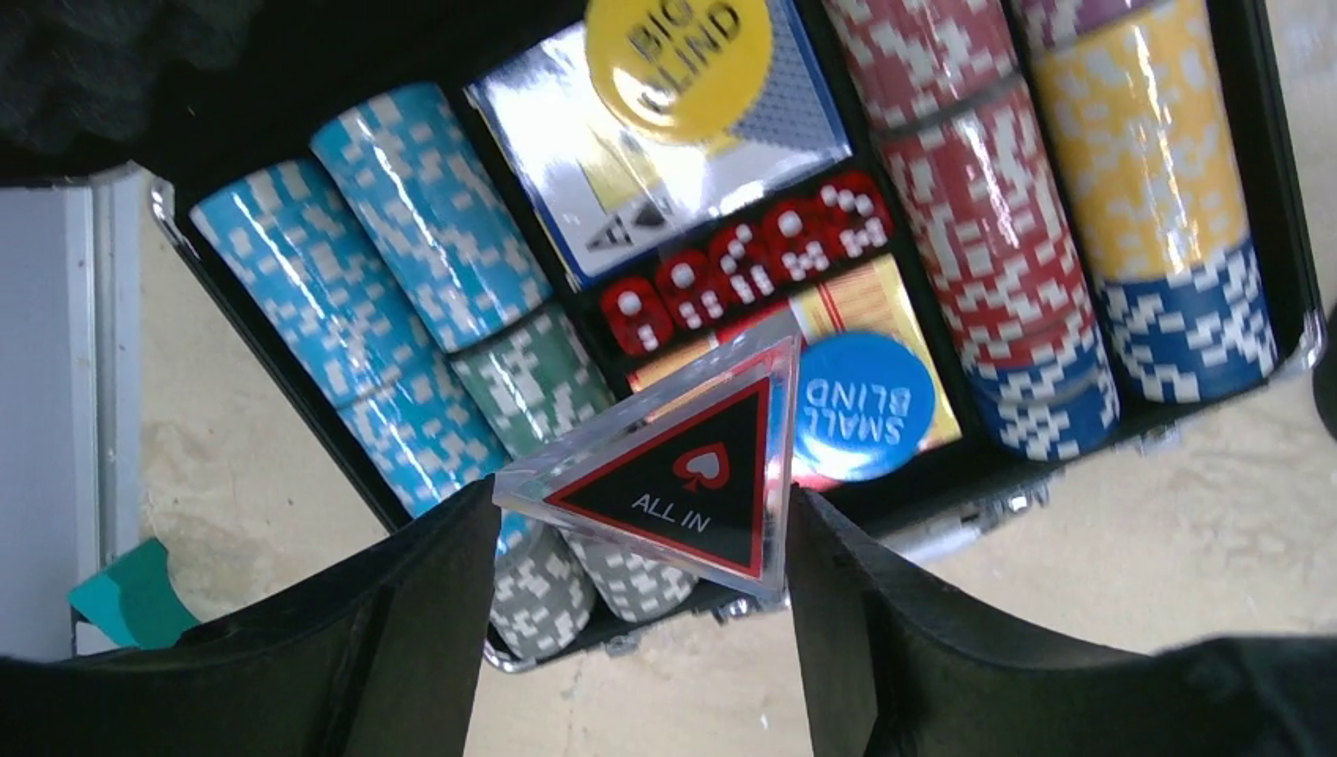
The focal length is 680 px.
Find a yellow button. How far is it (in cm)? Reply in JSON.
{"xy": [675, 51], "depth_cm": 17.9}
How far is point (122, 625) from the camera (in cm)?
26.8
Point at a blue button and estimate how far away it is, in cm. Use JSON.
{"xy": [866, 382], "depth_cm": 21.1}
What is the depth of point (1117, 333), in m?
0.202
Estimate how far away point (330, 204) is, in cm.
19.7
